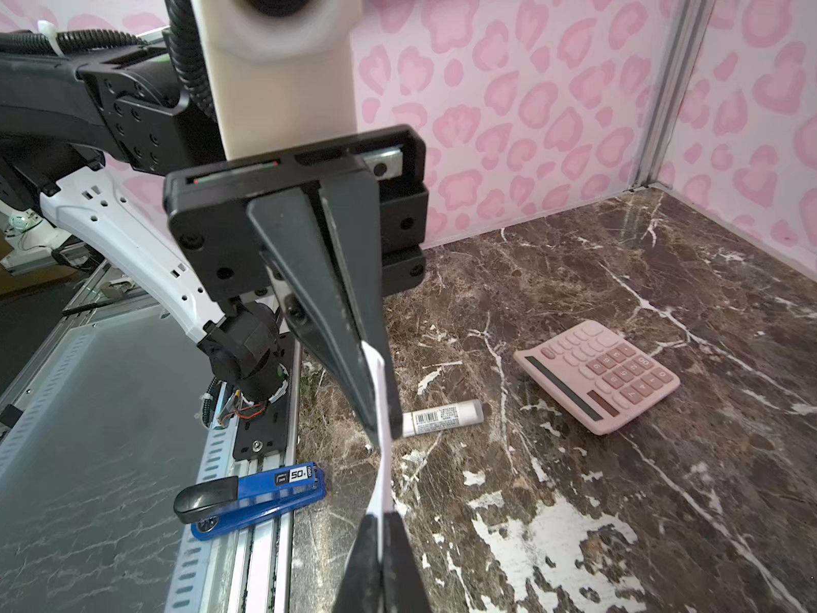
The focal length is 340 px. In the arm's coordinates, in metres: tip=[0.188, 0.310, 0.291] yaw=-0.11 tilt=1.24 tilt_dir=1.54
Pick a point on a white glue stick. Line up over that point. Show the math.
White glue stick: pixel (443, 417)
Going straight down, the gripper lands at: (375, 503)
Offset right in the picture ≈ 0.019 m
Offset up in the picture ≈ 0.160 m
Picture right, in the arm's axes = (cos(yaw), sin(yaw)) = (cos(-0.11), sin(-0.11)) = (0.994, -0.110)
Picture up, in the arm's axes = (-sin(yaw), cos(yaw)) = (0.110, 0.994)
Move = offset right * picture right + offset up * picture up = 0.019 * (0.994, -0.110) + 0.160 * (0.110, 0.994) = (0.036, 0.157) m
Goal = tip + move = (0.188, 0.310) + (0.036, 0.157) = (0.224, 0.467) m
Distance to move = sqrt(0.036^2 + 0.157^2) = 0.161 m
Lined up before the move (within 0.02 m)? 0.161 >= 0.02, so no
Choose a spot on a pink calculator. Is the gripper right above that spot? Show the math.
Pink calculator: pixel (597, 374)
Going straight down, the gripper lands at: (375, 503)
Offset right in the picture ≈ 0.198 m
Offset up in the picture ≈ 0.189 m
Picture right, in the arm's axes = (cos(yaw), sin(yaw)) = (cos(-0.11), sin(-0.11)) = (0.994, -0.110)
Picture up, in the arm's axes = (-sin(yaw), cos(yaw)) = (0.110, 0.994)
Move = offset right * picture right + offset up * picture up = 0.198 * (0.994, -0.110) + 0.189 * (0.110, 0.994) = (0.218, 0.166) m
Goal = tip + move = (0.188, 0.310) + (0.218, 0.166) = (0.406, 0.476) m
Distance to move = sqrt(0.218^2 + 0.166^2) = 0.274 m
Lined up (within 0.02 m)? 0.274 >= 0.02, so no
